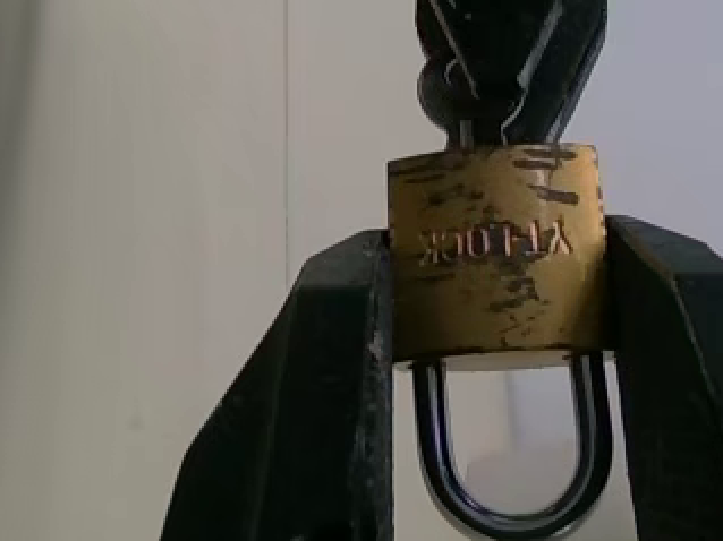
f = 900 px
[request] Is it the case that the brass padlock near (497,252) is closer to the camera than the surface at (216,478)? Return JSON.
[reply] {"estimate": false}
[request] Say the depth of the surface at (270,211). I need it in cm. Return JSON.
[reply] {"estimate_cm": 34.6}
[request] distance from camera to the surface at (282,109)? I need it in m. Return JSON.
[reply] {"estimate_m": 0.370}
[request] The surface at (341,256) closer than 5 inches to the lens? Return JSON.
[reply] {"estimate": true}
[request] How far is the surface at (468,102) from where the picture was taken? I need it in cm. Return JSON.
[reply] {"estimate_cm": 9.8}
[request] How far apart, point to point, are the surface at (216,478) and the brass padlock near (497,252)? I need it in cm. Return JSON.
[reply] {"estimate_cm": 3.9}
